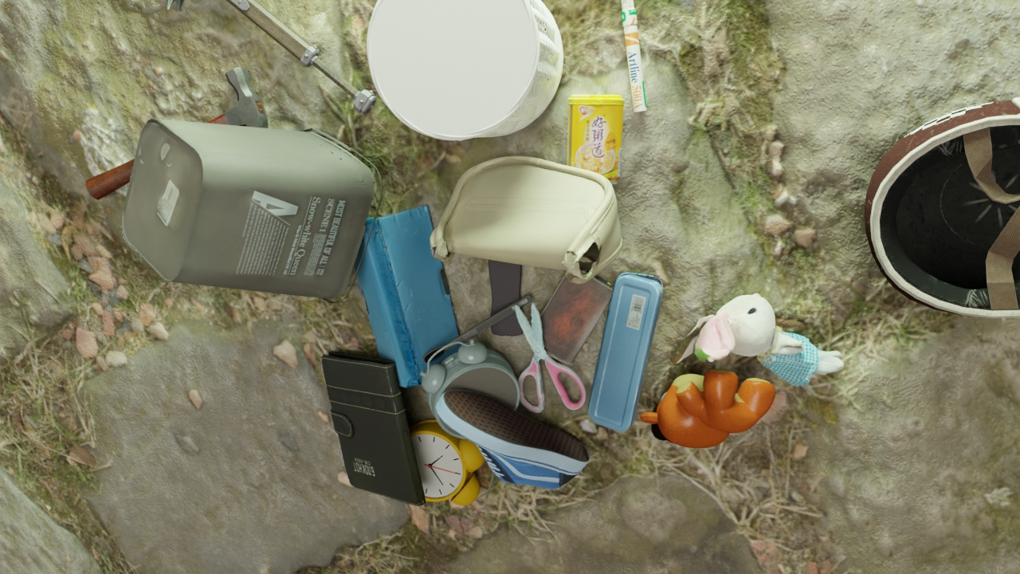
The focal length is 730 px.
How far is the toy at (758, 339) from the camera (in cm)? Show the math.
Edges: (687, 336), (843, 365)
Actual span ≈ 19.6 cm
Span in pixels = √((843 - 687)² + (365 - 336)²) = 159 px
Distance = focal length · actual span / span in pixels = 730 · 19.6 / 159 = 90.0 cm
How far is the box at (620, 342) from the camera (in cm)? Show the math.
Edges: (642, 273), (607, 428)
Actual span ≈ 20.9 cm
Span in pixels = √((642 - 607)² + (428 - 273)²) = 159 px
Distance = focal length · actual span / span in pixels = 730 · 20.9 / 159 = 96.0 cm
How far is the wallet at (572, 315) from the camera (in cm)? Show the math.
Edges: (598, 278), (550, 356)
Actual span ≈ 12.2 cm
Span in pixels = √((598 - 550)² + (356 - 278)²) = 92 px
Distance = focal length · actual span / span in pixels = 730 · 12.2 / 92 = 96.8 cm
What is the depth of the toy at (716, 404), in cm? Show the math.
Edges: (654, 435), (765, 380)
Actual span ≈ 15.6 cm
Span in pixels = √((765 - 654)² + (435 - 380)²) = 124 px
Distance = focal length · actual span / span in pixels = 730 · 15.6 / 124 = 91.8 cm
